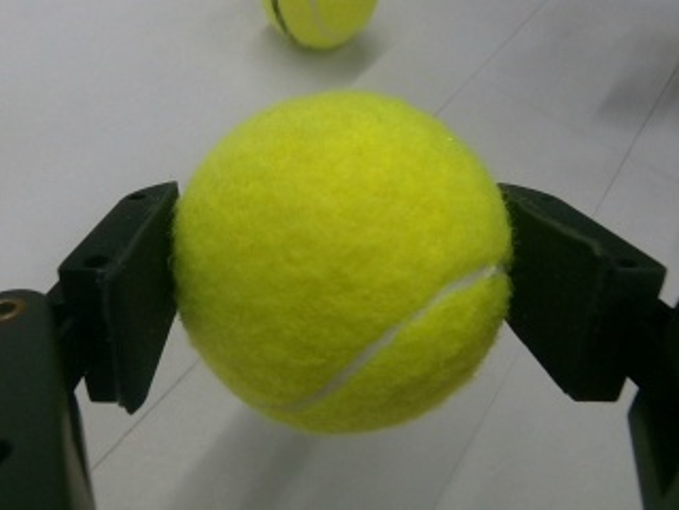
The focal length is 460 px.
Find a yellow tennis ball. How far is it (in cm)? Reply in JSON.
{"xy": [344, 236], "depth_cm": 7.6}
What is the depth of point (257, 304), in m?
0.082
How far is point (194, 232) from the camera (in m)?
0.091
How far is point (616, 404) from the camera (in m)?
0.170
